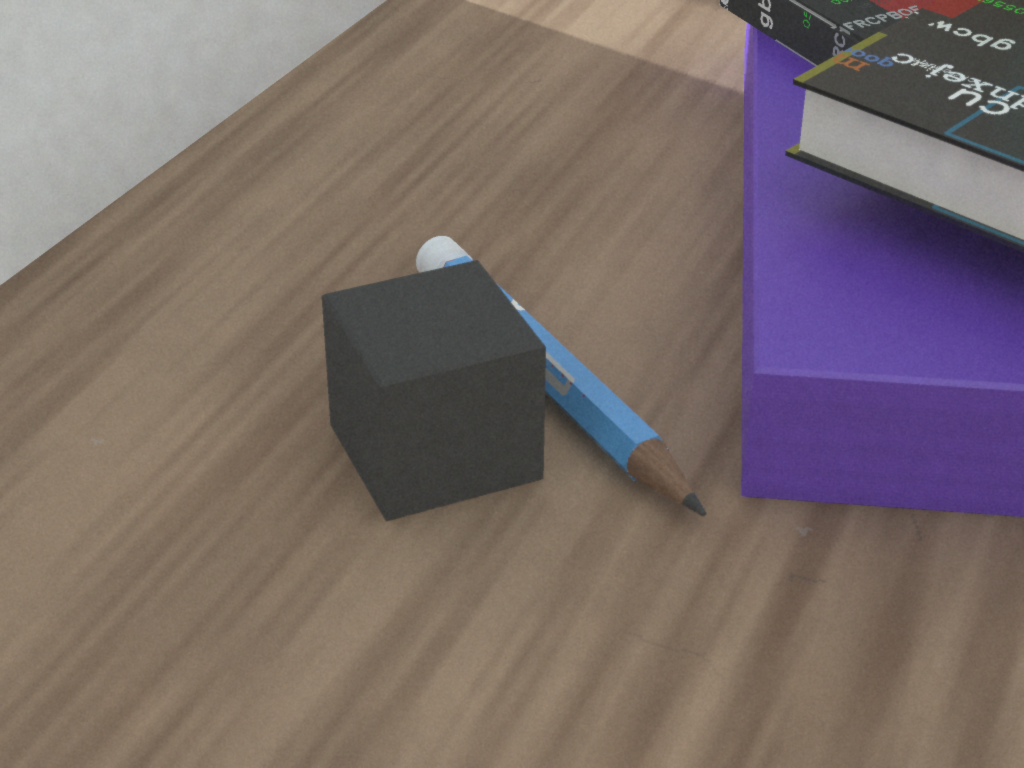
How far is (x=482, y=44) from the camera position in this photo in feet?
1.443

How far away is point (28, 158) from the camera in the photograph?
34.8cm

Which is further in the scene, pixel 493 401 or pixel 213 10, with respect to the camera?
pixel 213 10

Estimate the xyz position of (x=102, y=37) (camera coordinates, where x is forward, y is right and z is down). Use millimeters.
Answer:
(358, -82, -70)

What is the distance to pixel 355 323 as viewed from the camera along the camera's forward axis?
0.949 ft

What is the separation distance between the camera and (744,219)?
1.192 feet

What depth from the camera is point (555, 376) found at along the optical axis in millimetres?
313

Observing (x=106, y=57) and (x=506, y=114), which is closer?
(x=106, y=57)

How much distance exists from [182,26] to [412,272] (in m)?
0.080

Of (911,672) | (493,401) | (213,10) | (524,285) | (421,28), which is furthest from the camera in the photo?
(421,28)

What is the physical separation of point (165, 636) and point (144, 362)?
7.4 cm

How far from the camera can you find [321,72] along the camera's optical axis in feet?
1.401

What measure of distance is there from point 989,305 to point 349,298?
10.7cm

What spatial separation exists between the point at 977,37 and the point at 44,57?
175 mm

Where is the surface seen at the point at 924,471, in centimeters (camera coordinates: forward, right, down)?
(29.0, 6.7, 1.4)

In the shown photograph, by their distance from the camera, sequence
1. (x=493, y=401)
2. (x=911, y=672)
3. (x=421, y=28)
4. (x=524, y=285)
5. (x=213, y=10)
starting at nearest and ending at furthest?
1. (x=911, y=672)
2. (x=493, y=401)
3. (x=524, y=285)
4. (x=213, y=10)
5. (x=421, y=28)

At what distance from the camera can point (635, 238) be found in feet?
1.200

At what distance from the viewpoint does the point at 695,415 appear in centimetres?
31.7

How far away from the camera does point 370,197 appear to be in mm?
379

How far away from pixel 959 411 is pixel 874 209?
0.054 meters

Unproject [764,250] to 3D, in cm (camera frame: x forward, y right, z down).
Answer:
(31.1, 4.4, -2.3)

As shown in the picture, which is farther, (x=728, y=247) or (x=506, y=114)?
(x=506, y=114)

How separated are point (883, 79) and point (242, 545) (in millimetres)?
135
